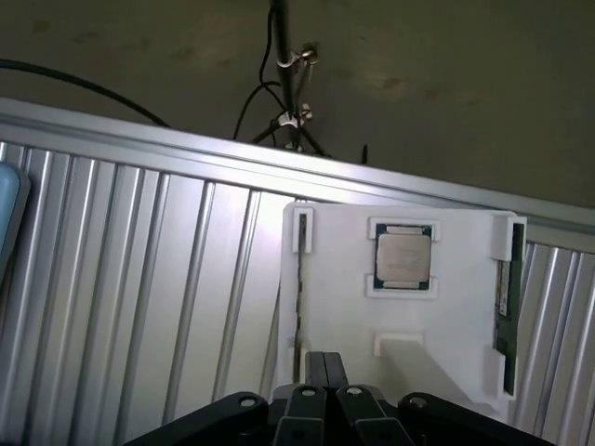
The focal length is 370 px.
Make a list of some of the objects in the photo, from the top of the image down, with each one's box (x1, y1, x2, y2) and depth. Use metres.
1. black tripod stand: [252, 0, 331, 158], 0.481 m
2. black cable: [0, 59, 169, 127], 0.352 m
3. white plastic tray: [277, 203, 525, 420], 0.305 m
4. green RAM module: [495, 224, 525, 395], 0.289 m

